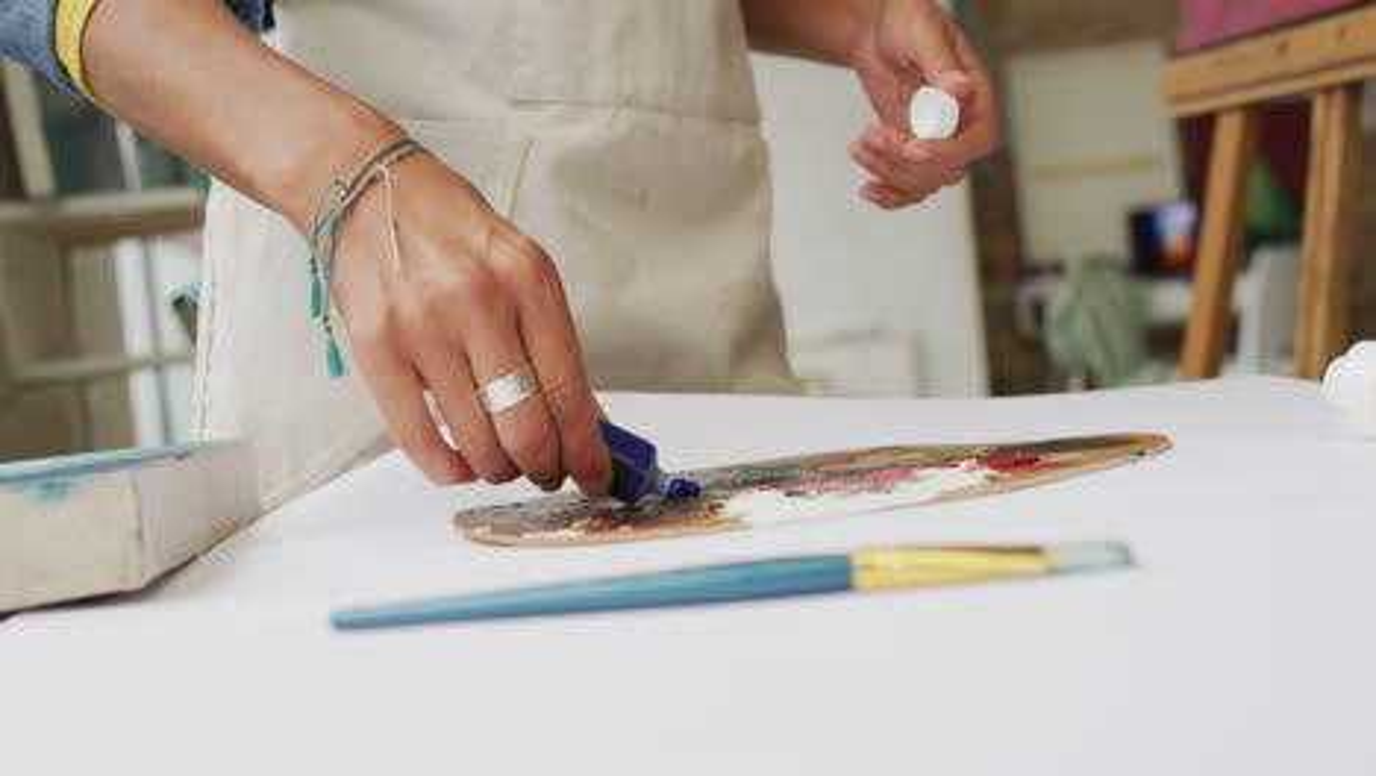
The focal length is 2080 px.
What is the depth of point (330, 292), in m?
0.729
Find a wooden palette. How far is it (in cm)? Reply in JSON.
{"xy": [807, 486], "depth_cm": 70.2}
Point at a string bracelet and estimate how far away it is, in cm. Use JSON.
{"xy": [327, 233], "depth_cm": 72.4}
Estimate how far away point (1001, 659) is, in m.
0.512
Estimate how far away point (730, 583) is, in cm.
55.4
